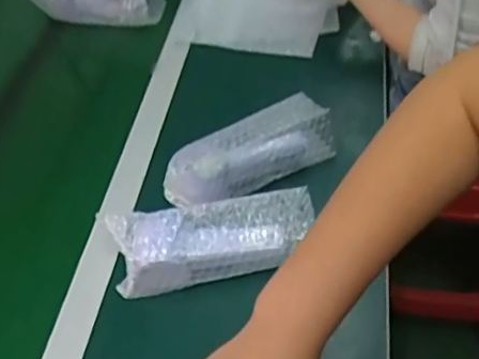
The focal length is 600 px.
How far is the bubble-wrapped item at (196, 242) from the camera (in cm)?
61.0
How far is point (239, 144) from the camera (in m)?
0.67
